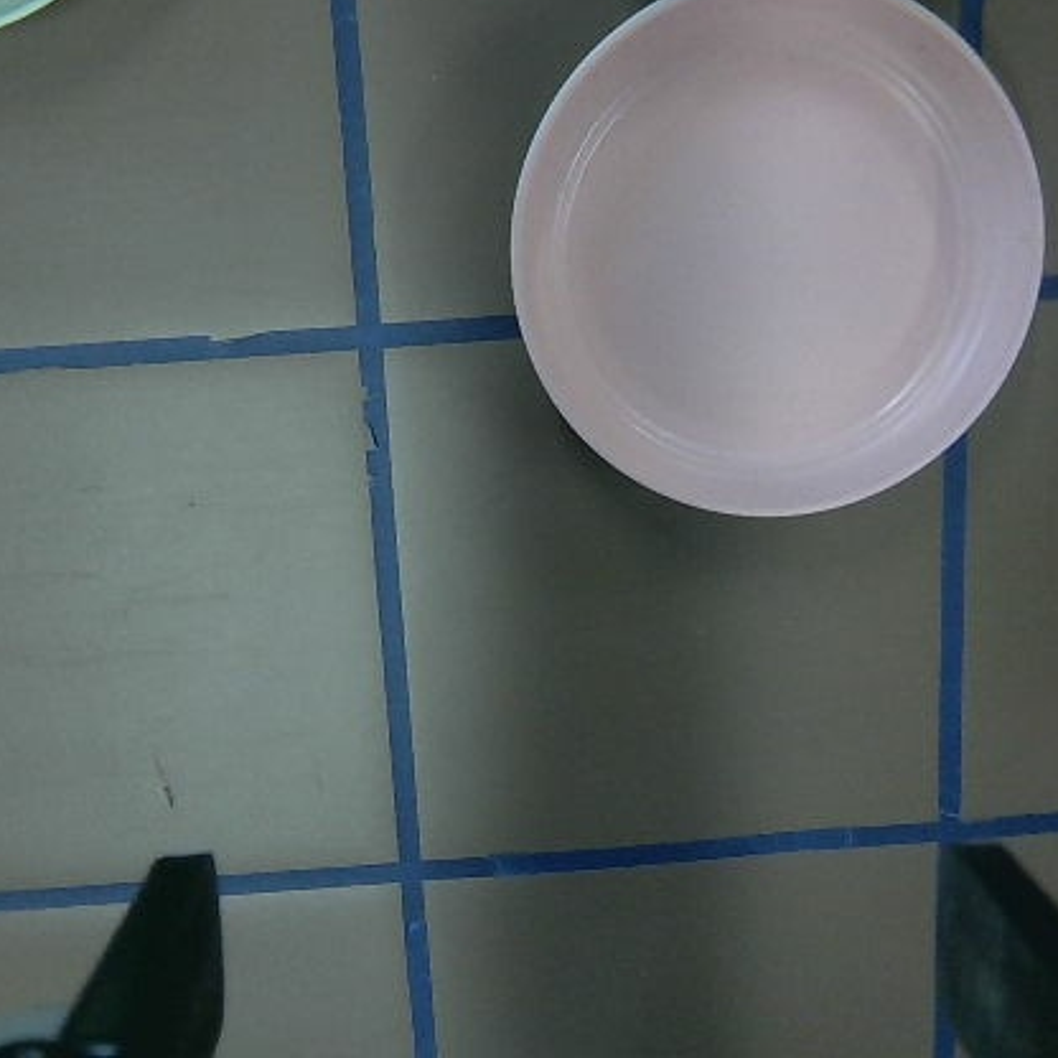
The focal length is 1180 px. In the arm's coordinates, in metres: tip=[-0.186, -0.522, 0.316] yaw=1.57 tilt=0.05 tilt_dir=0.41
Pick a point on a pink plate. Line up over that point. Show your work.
Pink plate: at (782, 207)
Going straight down, the gripper lands at: (497, 460)
Gap right in the image ≈ 0.113 m
Gap up in the image ≈ 0.101 m
Image right, in the arm's axes = (cos(yaw), sin(yaw)) = (cos(1.57), sin(1.57)) = (0.001, 1.000)
Image up, in the arm's axes = (-sin(yaw), cos(yaw)) = (-1.000, 0.001)
Move = gap right · image right + gap up · image up = 0.113 · (0.001, 1.000) + 0.101 · (-1.000, 0.001) = (-0.101, 0.113) m
New position = tip + move = (-0.186, -0.522) + (-0.101, 0.113) = (-0.287, -0.409) m
Length of the move = √((-0.101)² + 0.113²) = 0.152 m
Already lined up (within 0.02 m)? 0.152 ≥ 0.02, so no
